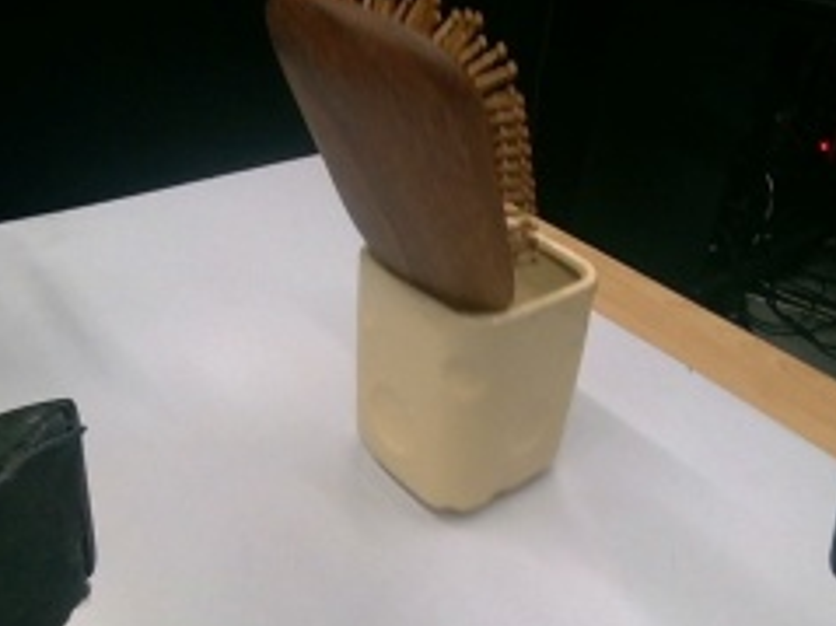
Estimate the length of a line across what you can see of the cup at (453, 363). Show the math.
Actual size ≈ 9.7 cm
Edges: (358, 363), (578, 363)
Size in pixels = 578 − 358 = 220 px
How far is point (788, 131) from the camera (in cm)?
174.7
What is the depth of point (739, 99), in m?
1.485
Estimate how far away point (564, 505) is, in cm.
36.1
